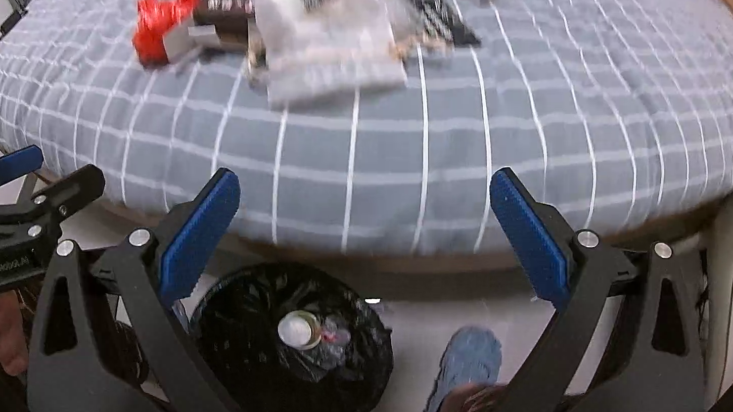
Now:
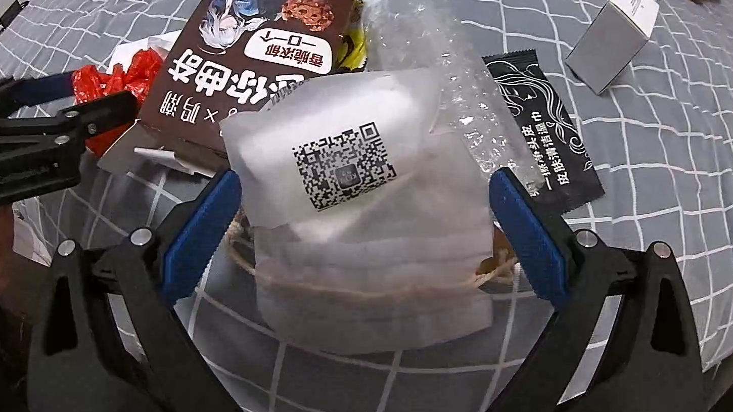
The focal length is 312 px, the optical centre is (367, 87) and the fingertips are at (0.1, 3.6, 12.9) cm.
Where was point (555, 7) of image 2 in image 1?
out of view
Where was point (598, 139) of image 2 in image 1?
[477, 22]
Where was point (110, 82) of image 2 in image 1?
[164, 7]
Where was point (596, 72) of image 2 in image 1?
out of view
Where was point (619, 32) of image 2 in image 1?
out of view
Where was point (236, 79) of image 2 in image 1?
out of view
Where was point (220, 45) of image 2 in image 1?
out of view
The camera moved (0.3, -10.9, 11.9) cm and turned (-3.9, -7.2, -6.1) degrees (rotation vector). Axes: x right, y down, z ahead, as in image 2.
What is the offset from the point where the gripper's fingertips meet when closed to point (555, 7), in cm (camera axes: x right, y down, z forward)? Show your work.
In image 1: out of view, so can't triangulate
Depth by eye ≈ 25.2 cm
Right of the camera ≈ 17.9 cm
Down from the camera ≈ -7.6 cm
From the fingertips = (right, down, depth) − fingertips = (17.9, -7.6, 25.2) − (0.1, 3.6, 12.9) = (17.8, -11.2, 12.3) cm
If I closed now, would that point be between the fingertips? no
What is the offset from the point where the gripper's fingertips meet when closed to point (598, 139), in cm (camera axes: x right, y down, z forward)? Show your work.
In image 1: (477, 22)
Lens distortion: too large to triangulate
Depth by eye ≈ 16.6 cm
Right of the camera ≈ 15.6 cm
Down from the camera ≈ 3.5 cm
From the fingertips = (right, down, depth) − fingertips = (15.6, 3.5, 16.6) − (0.1, 3.6, 12.9) = (15.5, -0.1, 3.7) cm
If I closed now, would that point be between the fingertips? no
